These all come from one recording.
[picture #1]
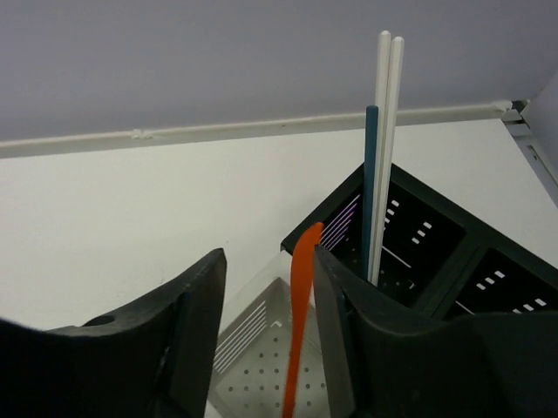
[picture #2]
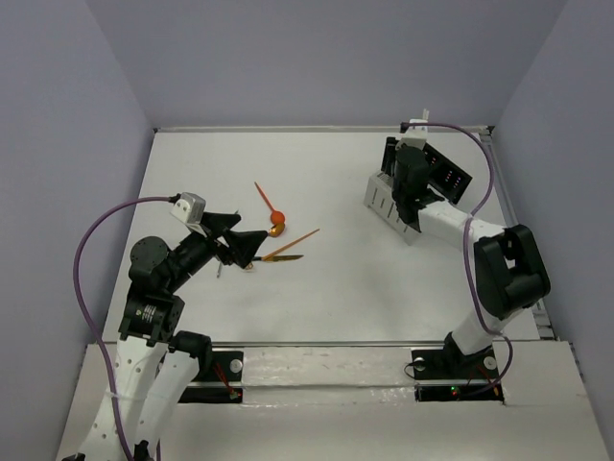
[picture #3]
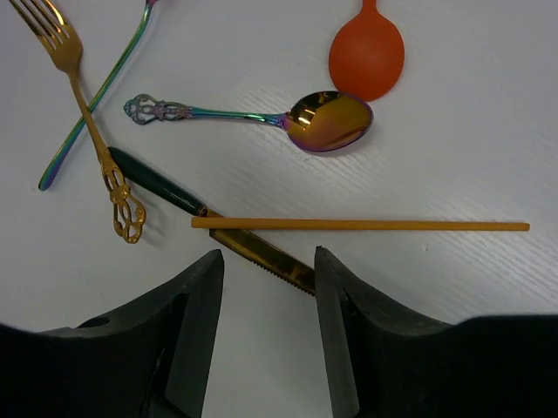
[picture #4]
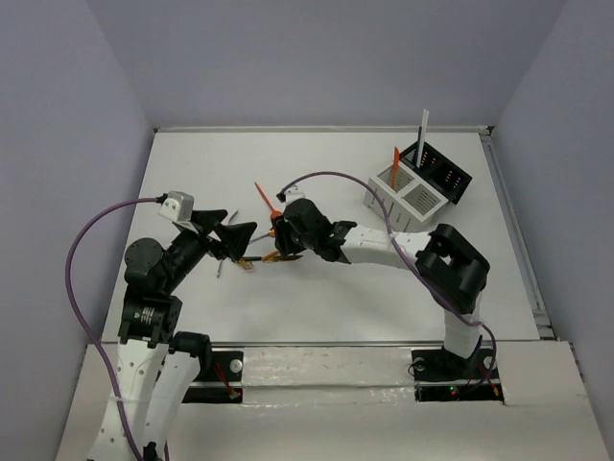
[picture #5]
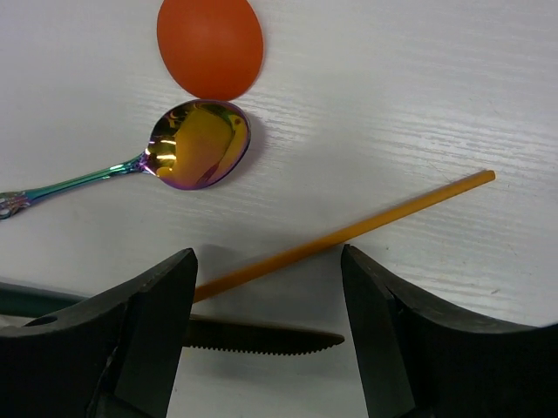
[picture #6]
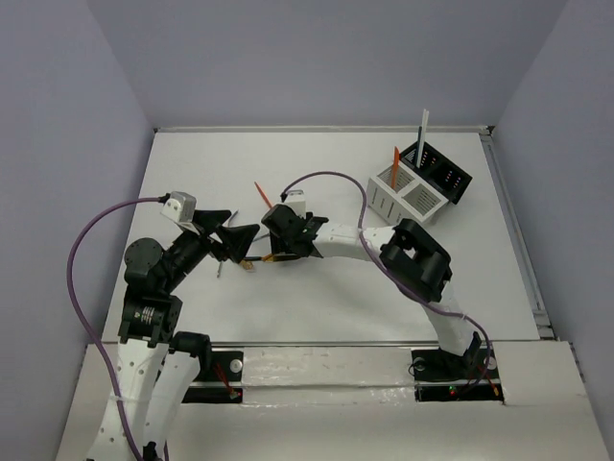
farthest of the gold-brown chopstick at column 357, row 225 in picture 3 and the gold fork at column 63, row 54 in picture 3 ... gold fork
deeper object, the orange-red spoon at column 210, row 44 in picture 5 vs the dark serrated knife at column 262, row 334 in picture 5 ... dark serrated knife
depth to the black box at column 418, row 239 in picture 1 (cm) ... 27
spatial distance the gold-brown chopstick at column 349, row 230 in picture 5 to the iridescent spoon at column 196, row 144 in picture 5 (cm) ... 7
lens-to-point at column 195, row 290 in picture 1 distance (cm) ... 10
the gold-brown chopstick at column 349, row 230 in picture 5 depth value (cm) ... 15
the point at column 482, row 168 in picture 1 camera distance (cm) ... 42
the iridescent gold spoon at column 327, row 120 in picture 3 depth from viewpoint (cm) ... 18
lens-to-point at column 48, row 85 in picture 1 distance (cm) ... 40
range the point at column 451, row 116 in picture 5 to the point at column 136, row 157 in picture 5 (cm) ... 13
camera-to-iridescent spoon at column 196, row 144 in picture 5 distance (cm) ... 13
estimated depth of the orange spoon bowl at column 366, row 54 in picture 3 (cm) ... 18
